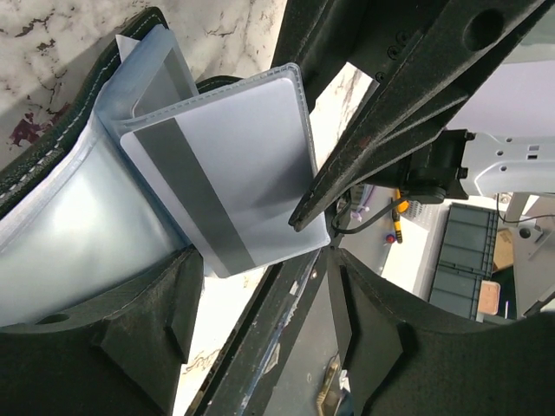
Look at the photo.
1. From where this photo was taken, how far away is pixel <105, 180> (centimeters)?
Somewhere near 10.6 cm.
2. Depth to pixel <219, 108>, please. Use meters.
Roughly 0.104 m.
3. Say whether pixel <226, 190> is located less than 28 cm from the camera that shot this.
Yes
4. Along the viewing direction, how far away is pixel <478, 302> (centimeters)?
The camera is 240.7 cm from pixel <478, 302>.
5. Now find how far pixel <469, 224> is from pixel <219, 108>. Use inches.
Looks like 118.1 in.
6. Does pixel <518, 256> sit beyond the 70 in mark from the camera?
No
